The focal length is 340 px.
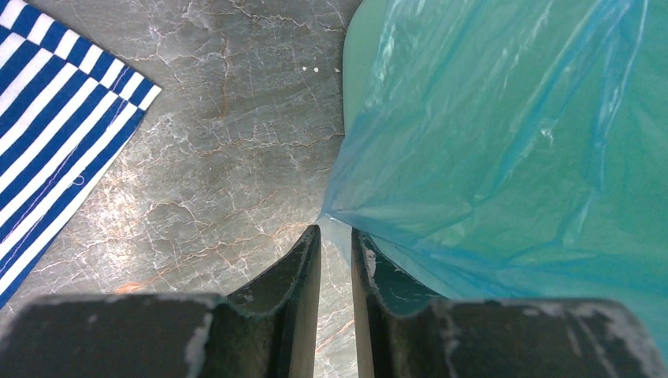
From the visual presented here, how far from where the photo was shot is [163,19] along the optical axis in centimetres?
16.6

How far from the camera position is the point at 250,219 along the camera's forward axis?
213 mm

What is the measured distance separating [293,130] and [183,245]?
9.5 cm

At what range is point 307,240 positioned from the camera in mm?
120

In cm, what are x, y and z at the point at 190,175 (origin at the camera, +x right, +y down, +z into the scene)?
(-8.4, -0.8, 19.1)

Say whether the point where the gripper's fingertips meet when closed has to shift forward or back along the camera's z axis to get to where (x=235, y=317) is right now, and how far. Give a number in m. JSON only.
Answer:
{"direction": "back", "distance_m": 0.110}

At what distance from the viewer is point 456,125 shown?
21.9 centimetres

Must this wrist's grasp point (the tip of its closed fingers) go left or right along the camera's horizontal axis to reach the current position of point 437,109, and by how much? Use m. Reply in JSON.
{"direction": "right", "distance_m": 0.065}

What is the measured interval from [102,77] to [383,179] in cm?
15.8

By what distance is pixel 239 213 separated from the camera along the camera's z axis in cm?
20.9

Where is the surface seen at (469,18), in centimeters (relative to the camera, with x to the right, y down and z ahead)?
(8.0, -10.6, 20.8)

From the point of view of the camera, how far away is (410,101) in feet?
0.716

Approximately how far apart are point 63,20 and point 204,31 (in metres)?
0.059

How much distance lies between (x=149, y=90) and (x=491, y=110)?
0.199 meters

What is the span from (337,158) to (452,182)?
0.251ft

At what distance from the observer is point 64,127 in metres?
0.158

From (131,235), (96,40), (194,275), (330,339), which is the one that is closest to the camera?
(96,40)

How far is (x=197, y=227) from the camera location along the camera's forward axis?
0.658ft

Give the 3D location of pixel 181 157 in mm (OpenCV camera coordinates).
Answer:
(-87, -18, 187)

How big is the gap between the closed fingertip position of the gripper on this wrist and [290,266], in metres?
0.054

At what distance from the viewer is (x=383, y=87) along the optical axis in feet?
0.717

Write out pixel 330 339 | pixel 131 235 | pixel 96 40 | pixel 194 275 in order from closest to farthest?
pixel 96 40
pixel 131 235
pixel 194 275
pixel 330 339

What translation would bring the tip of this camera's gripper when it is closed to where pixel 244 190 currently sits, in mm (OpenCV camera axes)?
(-55, -18, 57)

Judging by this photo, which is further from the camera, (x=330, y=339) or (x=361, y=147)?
(x=330, y=339)

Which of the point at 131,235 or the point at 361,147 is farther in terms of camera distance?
the point at 361,147

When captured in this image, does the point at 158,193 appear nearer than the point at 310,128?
Yes

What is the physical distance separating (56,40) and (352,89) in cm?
14.9
